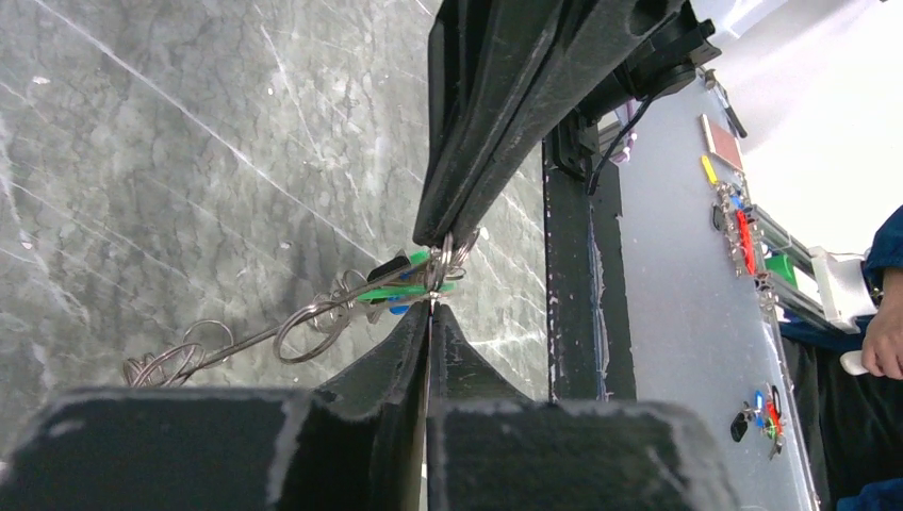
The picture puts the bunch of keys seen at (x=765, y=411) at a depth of 60.6 cm.
